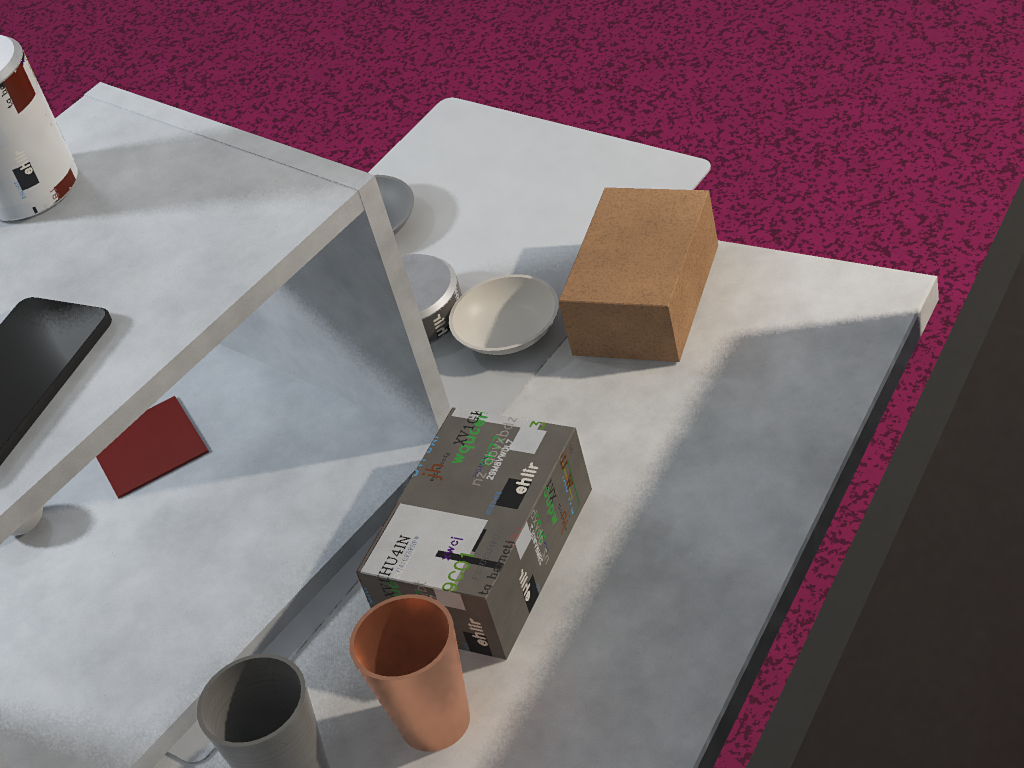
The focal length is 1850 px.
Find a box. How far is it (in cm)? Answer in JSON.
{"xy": [481, 524], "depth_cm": 125.5}
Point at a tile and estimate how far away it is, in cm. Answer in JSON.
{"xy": [151, 448], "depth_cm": 144.7}
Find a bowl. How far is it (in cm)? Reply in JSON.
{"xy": [504, 314], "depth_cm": 149.8}
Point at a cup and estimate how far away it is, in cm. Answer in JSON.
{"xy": [406, 649], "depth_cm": 121.4}
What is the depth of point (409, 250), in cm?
158.9
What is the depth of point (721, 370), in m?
1.409
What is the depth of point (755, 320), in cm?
144.0
